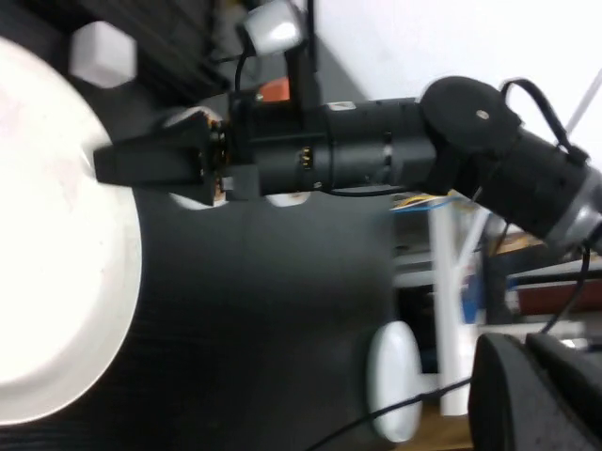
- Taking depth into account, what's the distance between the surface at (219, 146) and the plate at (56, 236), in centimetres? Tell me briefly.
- Best guess: 12.1 centimeters.
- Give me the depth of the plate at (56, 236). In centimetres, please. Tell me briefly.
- Maybe 36.8 centimeters.
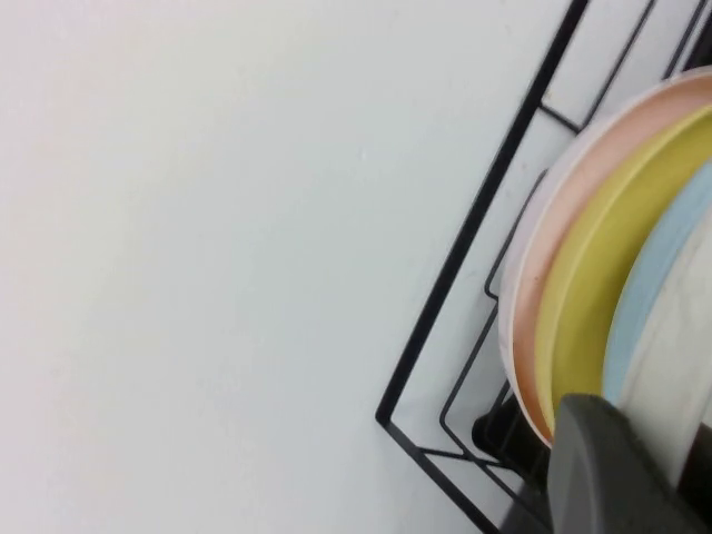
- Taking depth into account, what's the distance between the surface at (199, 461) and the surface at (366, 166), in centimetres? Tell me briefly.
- Best guess: 18.8 centimeters.
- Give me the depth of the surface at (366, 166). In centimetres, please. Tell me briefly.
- Maybe 35.6 centimeters.
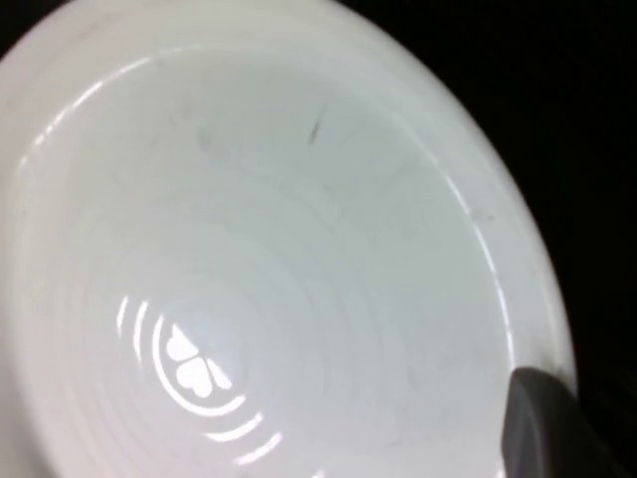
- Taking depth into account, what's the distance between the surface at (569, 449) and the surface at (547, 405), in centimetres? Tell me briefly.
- Best guess: 1.4 centimeters.
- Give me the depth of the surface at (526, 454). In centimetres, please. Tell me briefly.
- Maybe 10.3 centimeters.
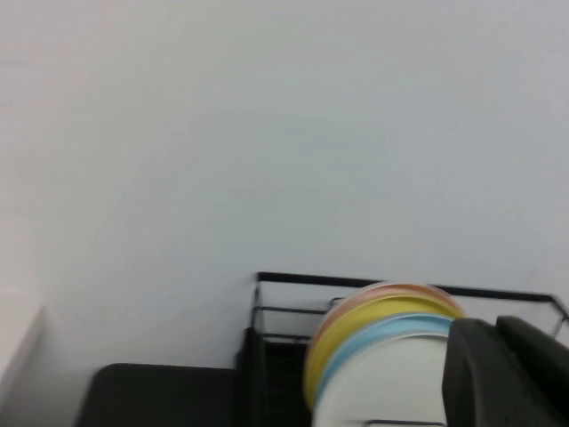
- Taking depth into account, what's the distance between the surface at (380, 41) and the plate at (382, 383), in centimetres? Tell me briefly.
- Best guess: 35.7 centimeters.
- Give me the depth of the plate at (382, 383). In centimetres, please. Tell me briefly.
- Maybe 56.0 centimeters.
